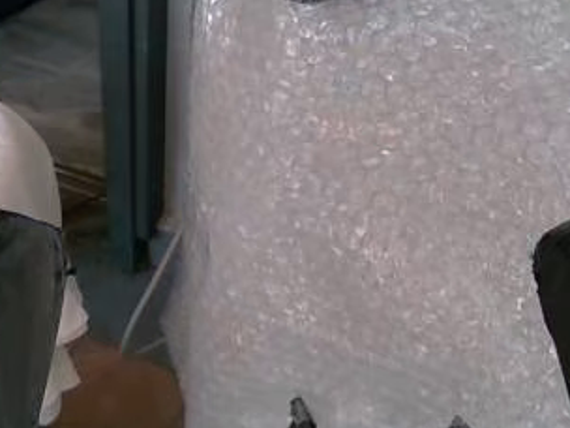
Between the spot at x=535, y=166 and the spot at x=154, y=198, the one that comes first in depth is the spot at x=535, y=166.
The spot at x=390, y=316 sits 38.1 cm from the camera.
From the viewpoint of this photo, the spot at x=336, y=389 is 42.6 cm away.
